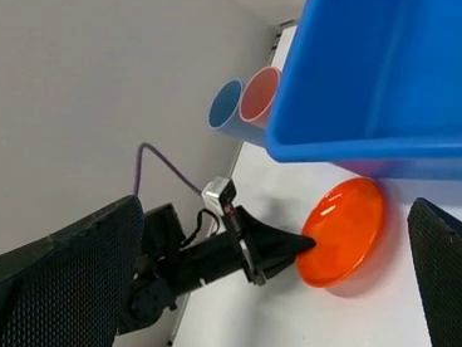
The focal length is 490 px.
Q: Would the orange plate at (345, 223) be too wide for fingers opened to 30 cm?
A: no
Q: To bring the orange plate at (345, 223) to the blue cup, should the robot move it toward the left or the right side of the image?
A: left
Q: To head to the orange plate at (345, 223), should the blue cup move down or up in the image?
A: down
